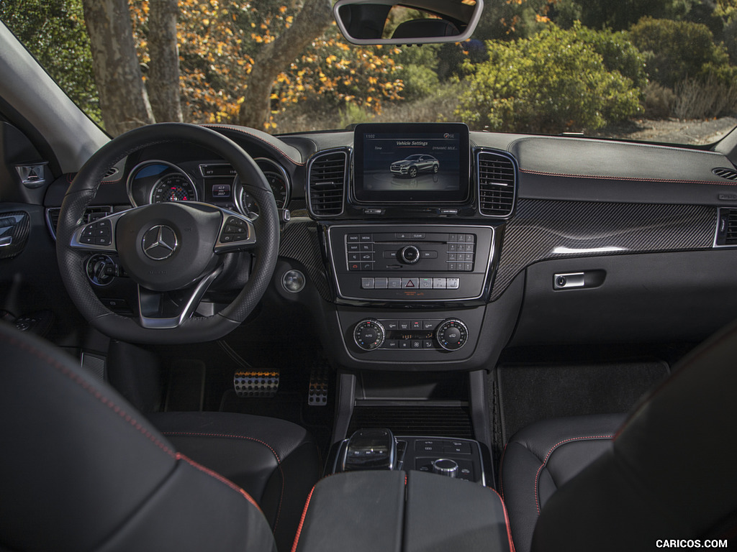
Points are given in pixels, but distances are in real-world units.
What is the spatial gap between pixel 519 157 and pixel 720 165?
916 millimetres

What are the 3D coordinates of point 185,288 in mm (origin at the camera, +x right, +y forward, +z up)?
(-628, 2033, -43)

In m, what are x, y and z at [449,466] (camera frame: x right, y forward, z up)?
(0.25, 1.86, -0.60)

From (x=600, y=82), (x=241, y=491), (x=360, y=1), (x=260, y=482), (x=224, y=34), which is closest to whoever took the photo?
(x=241, y=491)

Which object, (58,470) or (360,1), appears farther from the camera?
(360,1)

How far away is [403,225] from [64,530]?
1716 mm

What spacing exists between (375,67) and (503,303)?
304 centimetres

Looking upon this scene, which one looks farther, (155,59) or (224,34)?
(224,34)

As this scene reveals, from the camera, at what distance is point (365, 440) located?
6.15 feet

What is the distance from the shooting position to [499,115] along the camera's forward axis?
128 inches

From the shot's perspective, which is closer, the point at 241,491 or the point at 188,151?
the point at 241,491

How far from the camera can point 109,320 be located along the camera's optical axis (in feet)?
6.47

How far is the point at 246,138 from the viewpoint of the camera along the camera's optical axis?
237 cm

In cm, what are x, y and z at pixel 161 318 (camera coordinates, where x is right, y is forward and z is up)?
(-69, 198, -14)

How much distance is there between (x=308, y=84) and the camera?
5.27 metres

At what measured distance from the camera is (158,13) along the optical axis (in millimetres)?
4680

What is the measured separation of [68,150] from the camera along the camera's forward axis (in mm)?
2639

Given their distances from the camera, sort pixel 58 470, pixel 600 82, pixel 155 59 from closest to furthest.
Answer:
pixel 58 470
pixel 600 82
pixel 155 59

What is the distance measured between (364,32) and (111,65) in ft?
7.93

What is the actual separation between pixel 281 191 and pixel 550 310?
48.1 inches

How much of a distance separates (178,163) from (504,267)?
139 cm

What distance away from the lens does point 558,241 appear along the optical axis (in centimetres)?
233

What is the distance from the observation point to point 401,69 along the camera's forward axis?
4.24 metres
